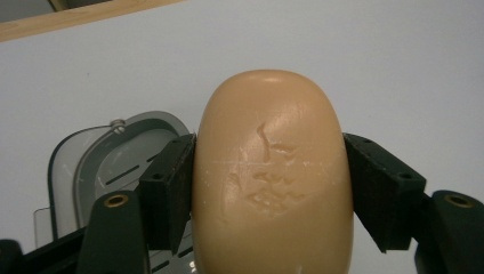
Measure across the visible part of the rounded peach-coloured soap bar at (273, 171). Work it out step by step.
Actual span ≈ 5.3 cm
Edge pixels: (194, 171), (348, 171)
Apparent span = 348 - 194 = 154 px
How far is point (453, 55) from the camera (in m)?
0.300
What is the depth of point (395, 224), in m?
0.069
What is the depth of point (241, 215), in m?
0.075
